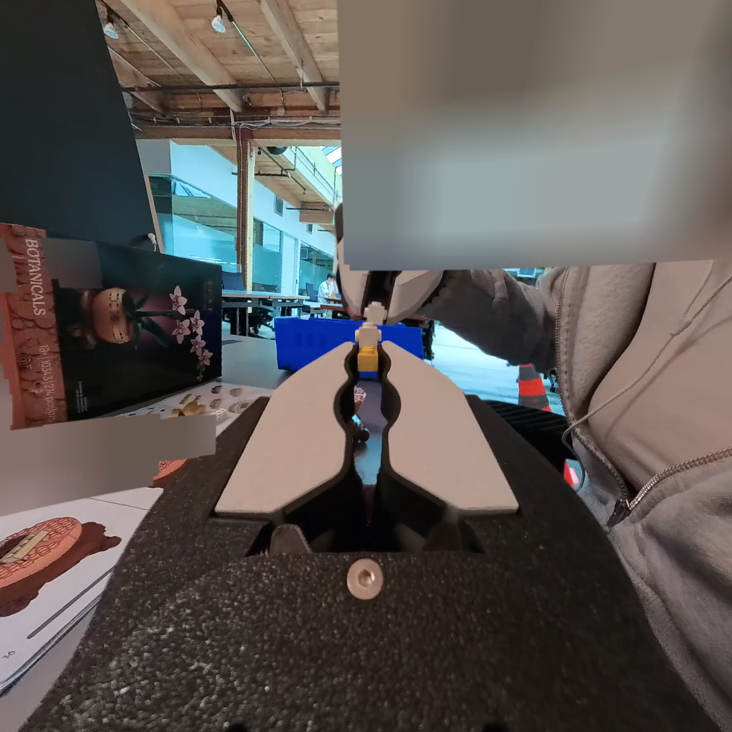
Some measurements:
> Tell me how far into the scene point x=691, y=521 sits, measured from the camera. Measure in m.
0.144
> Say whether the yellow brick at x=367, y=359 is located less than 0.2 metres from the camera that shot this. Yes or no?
yes
